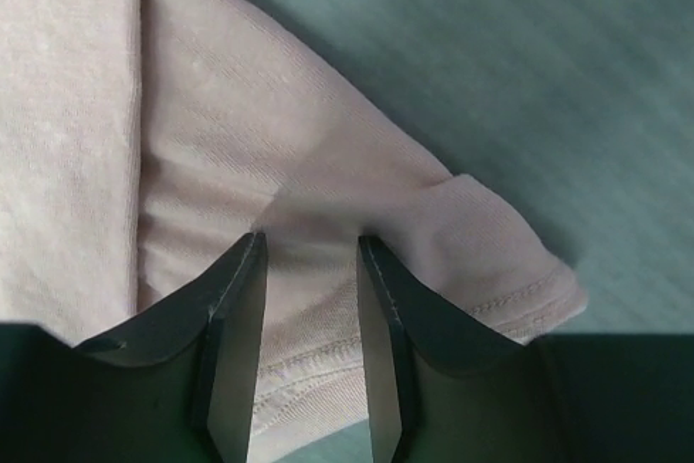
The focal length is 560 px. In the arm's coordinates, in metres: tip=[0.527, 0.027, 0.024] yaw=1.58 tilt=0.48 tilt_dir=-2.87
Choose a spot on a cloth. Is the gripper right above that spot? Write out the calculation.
Cloth: pixel (111, 118)
Going straight down, the gripper lands at: (310, 244)
Offset right in the image ≈ -0.051 m
Offset up in the image ≈ 0.033 m
Image right, in the arm's axes = (cos(yaw), sin(yaw)) = (cos(1.58), sin(1.58)) = (-0.009, 1.000)
Image up, in the arm's axes = (-sin(yaw), cos(yaw)) = (-1.000, -0.009)
Move = offset right × image right + offset up × image up = -0.051 × (-0.009, 1.000) + 0.033 × (-1.000, -0.009) = (-0.033, -0.051) m
New position = tip + move = (0.527, 0.027) + (-0.033, -0.051) = (0.494, -0.024) m
Length of the move = √((-0.033)² + (-0.051)²) = 0.061 m
Lined up (within 0.02 m)? 0.061 ≥ 0.02, so no
